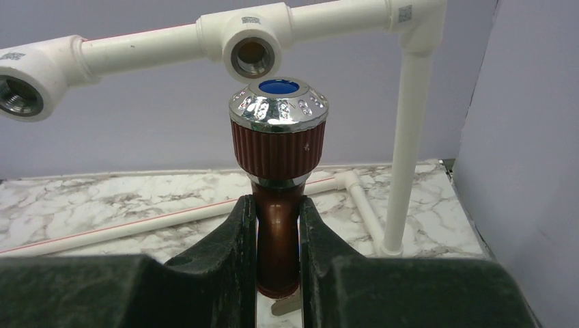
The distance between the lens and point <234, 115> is 106 mm.
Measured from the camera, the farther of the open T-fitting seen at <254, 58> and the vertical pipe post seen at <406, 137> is the vertical pipe post.
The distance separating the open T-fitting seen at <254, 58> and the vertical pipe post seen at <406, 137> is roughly 181 mm.
